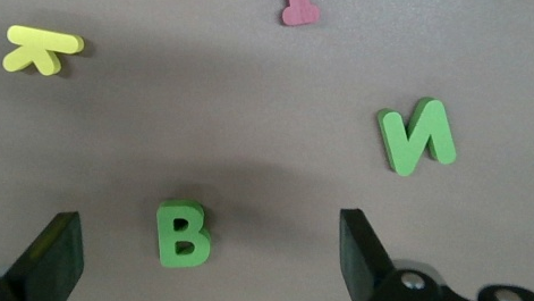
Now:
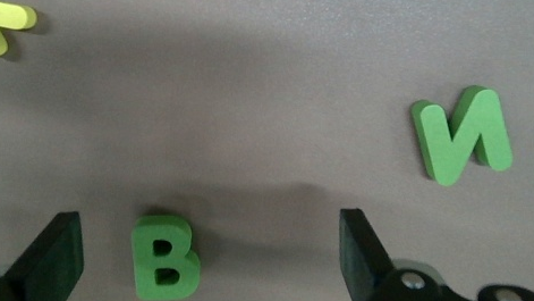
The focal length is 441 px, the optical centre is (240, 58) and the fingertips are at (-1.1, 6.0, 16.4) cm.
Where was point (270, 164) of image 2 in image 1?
[266, 158]
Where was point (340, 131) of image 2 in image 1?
[321, 132]
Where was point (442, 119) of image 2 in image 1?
[400, 123]
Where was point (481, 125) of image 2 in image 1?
[431, 128]
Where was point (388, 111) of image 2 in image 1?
[359, 117]
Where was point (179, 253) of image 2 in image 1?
[194, 229]
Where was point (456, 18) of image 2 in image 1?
[411, 44]
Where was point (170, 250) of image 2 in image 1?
[187, 227]
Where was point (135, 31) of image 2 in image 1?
[160, 54]
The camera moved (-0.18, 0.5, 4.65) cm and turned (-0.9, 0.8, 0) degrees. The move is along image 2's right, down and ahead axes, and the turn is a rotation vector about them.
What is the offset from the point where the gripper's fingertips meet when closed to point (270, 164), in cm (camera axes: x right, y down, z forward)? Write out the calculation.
Match in image 1: (266, 158)
Lens distortion: small
Corrected for the turn = (266, 158) rotated by (0.9, -0.8, 0) degrees = (260, 151)
Parallax in y = 151 - 164 = -13 px
Pixels from centre = 151 - 58 = 93 px
Depth = (focal length × move down - pixels from centre × move ahead) / parallax = (441 × 0.5 - 93 × 4.65) / (-13) = (220.5 - 432.45) / (-13) = -211.95 / (-13) = 16.3 cm
Right of the camera = (x - centre x) × depth / focal length = (270 - 240) × 16.3 / 441 = 1.1 cm
Down from the camera = (y - centre y) × depth / focal length = (164 - 58) × 16.3 / 441 = 3.9 cm
Offset = (right, down, depth) - fingertips = (1.1, 3.9, 16.3) - (-1.1, 6.0, 16.4) = (2.2, -2.1, -0.1) cm
Between the fingers? no
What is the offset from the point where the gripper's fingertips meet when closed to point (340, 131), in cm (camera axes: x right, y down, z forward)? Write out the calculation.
Match in image 1: (321, 132)
Lens distortion: small
Corrected for the turn = (321, 132) rotated by (0.9, -0.8, 0) degrees = (314, 125)
Parallax in x = 314 - 340 = -26 px
Pixels from centre = 314 - 240 = 74 px
Depth = (focal length × move right - pixels from centre × move ahead) / parallax = (441 × (-0.18) - 74 × 4.65) / (-26) = (-79.38 - 344.1) / (-26) = -423.48 / (-26) = 16.3 cm
Right of the camera = (x - centre x) × depth / focal length = (340 - 240) × 16.3 / 441 = 3.7 cm
Down from the camera = (y - centre y) × depth / focal length = (131 - 58) × 16.3 / 441 = 2.7 cm
Offset = (right, down, depth) - fingertips = (3.7, 2.7, 16.3) - (-1.1, 6.0, 16.4) = (4.8, -3.3, -0.1) cm
Between the fingers? no
